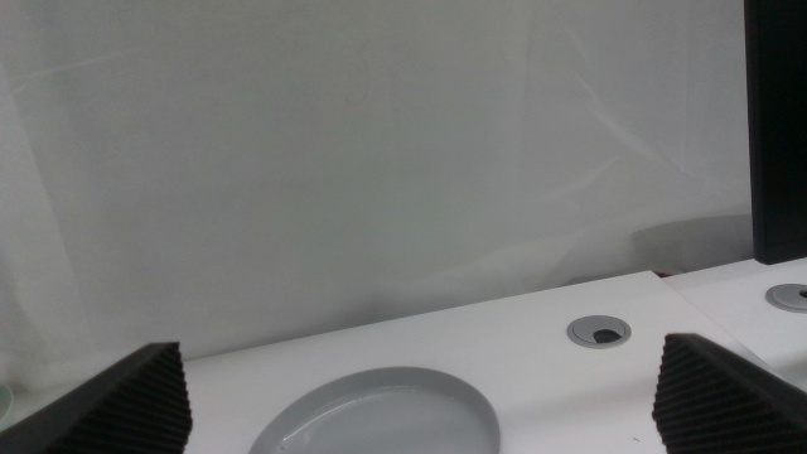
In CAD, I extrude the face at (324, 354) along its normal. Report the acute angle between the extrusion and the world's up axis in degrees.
0 deg
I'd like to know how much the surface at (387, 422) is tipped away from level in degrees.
2 deg
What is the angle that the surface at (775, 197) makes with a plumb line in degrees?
1 deg
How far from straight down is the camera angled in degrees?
73 deg
